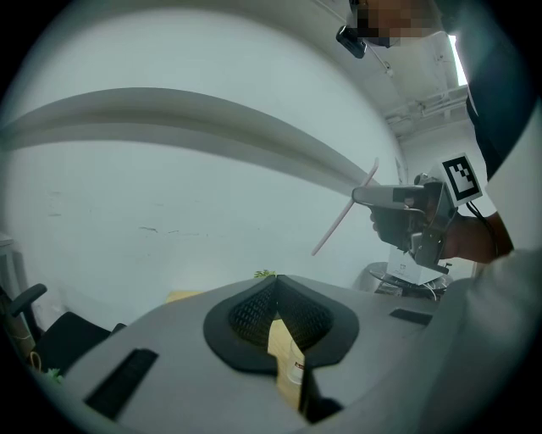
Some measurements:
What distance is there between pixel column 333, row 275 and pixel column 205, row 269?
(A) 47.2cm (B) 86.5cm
(B)
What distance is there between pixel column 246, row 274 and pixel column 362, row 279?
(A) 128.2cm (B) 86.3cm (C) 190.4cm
(A)
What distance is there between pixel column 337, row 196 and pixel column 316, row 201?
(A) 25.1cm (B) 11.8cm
(A)
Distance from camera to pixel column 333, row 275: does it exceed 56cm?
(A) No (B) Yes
(B)
